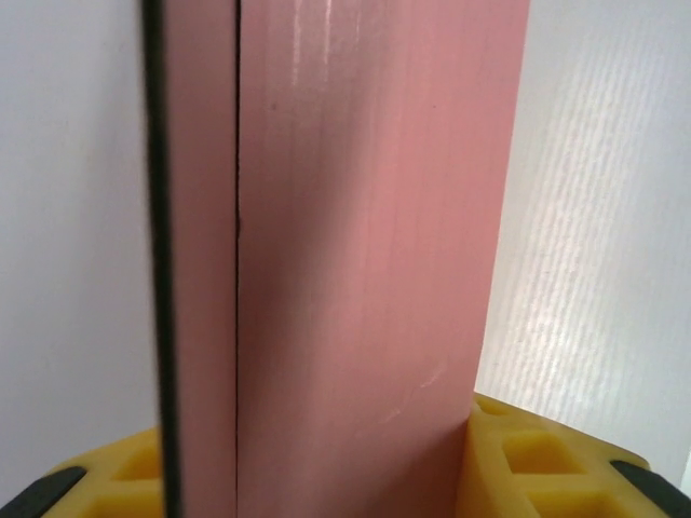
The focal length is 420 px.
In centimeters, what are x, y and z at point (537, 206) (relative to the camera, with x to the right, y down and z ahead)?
(7.9, -2.1, 16.9)

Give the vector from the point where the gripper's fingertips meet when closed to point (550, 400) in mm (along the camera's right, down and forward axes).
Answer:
(85, 24, 81)

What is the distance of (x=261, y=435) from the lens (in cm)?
6.4

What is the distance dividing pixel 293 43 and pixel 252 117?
11mm

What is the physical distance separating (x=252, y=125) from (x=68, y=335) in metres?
0.18

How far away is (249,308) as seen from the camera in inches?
2.37

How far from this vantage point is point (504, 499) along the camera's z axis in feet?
0.19

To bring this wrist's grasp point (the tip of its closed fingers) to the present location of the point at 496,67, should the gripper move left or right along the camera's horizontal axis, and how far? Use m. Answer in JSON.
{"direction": "right", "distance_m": 0.022}

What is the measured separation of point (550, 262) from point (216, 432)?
15.1cm

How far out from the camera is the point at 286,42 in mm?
54

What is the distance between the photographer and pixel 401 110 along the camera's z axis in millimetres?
60

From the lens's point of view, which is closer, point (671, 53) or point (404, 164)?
point (404, 164)

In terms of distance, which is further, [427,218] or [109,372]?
[109,372]

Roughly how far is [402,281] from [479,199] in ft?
0.06

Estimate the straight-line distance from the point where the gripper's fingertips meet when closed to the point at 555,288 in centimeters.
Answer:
11.7

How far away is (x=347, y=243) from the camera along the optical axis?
0.204ft

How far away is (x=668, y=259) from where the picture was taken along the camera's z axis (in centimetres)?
16.7

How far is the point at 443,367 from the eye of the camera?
0.232 ft

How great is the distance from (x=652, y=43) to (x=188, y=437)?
20.6cm

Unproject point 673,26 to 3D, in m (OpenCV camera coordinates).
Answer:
(0.127, -0.089, 0.161)

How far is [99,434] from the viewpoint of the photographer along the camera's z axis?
19.0 cm

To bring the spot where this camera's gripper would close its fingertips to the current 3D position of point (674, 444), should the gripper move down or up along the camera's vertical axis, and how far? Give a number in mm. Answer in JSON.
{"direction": "down", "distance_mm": 41}

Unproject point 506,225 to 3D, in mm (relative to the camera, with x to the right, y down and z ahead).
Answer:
(67, -14, 171)

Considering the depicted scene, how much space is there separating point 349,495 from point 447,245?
0.148 feet

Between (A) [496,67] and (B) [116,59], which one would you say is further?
(B) [116,59]
